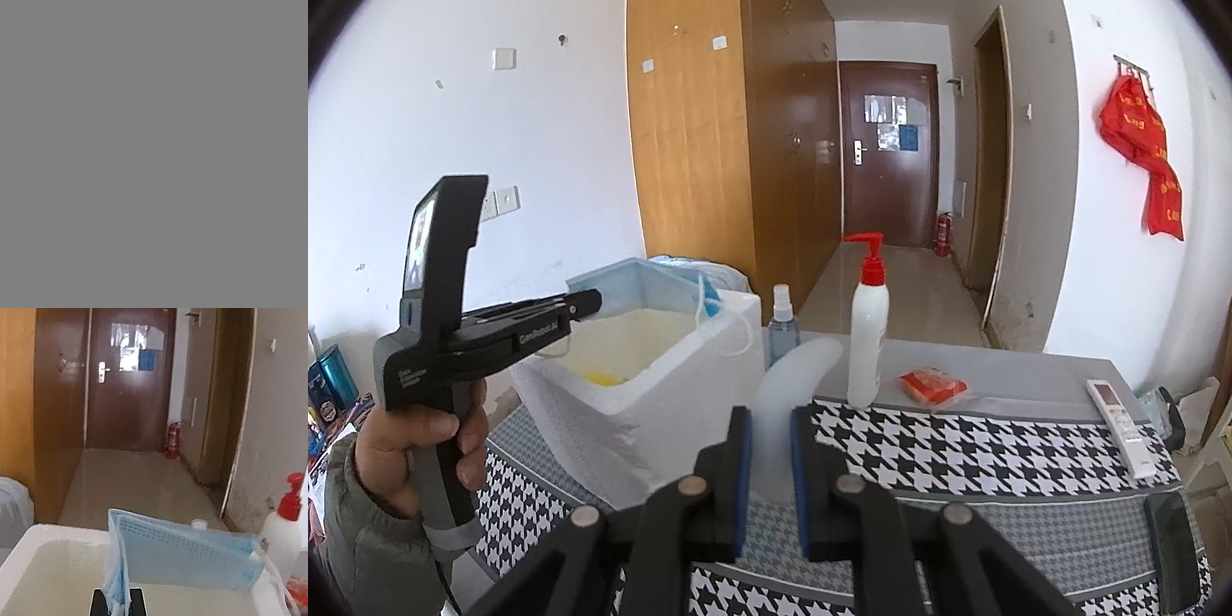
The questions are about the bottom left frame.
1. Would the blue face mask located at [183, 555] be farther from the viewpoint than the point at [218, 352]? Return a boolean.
False
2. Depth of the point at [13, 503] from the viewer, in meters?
1.140 meters
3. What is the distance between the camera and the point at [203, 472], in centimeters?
292.4 centimeters
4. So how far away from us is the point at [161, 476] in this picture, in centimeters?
311.9 centimeters
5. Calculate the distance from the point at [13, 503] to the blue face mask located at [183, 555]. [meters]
1.154 meters
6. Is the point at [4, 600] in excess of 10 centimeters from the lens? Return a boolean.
True
